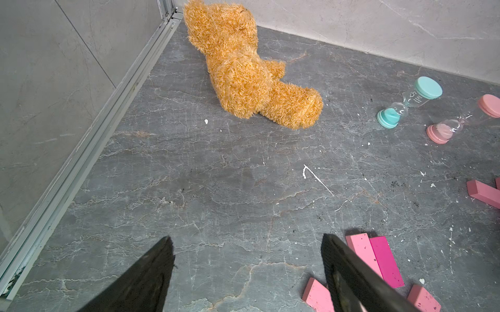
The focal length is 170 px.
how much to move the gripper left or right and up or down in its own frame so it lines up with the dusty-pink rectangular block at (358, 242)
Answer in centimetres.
Go 16.2cm right and 14.4cm down.
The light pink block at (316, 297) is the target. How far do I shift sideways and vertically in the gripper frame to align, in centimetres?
Move the gripper 8.8cm right and 17.6cm down.
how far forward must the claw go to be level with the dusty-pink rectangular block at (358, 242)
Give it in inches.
Something like 4.4in.
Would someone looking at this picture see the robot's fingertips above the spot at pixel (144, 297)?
Yes.
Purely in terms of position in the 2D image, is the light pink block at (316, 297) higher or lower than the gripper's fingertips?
The light pink block at (316, 297) is lower in the 2D image.
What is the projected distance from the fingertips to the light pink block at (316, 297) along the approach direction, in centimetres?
5.9cm in the pointing direction.
